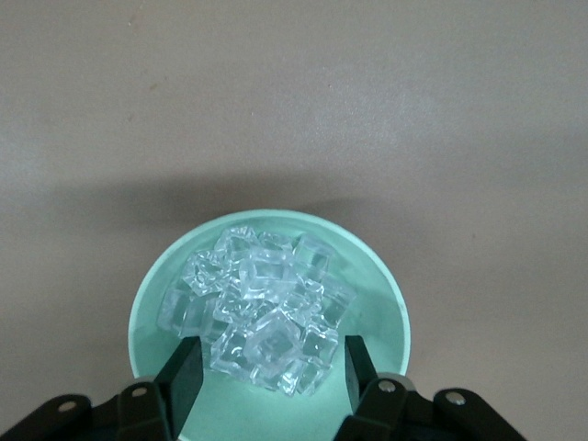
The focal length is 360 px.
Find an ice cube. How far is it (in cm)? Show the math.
Pixel: (310, 252)
Endpoints: (297, 244), (329, 260)
Size in the image = sqrt((329 - 297)**2 + (260 - 244)**2) = 36 px
Physical size ~ 1.8 cm
Distance from the camera = focal length * physical size / size in the image = 360 * 1.8 / 36 = 18.0 cm
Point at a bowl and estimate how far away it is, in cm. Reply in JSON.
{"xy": [231, 409], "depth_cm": 20.6}
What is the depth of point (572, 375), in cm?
23.6
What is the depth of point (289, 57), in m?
0.198
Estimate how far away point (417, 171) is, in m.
0.210
